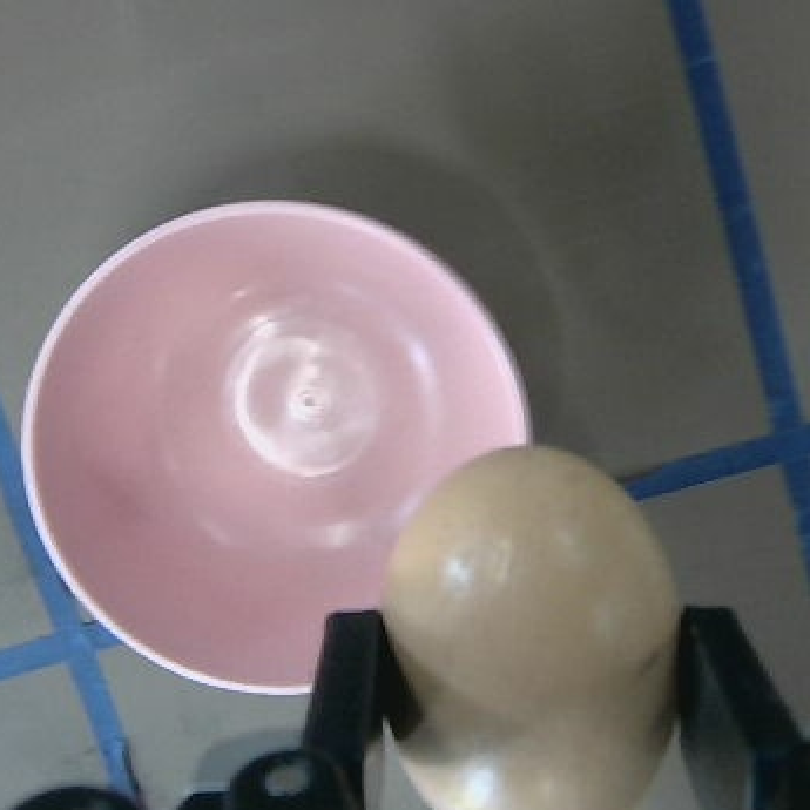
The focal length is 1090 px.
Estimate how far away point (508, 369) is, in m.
0.281
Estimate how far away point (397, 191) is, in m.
0.328
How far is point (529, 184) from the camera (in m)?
0.327
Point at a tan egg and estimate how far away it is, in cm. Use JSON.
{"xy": [534, 609], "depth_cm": 14.4}
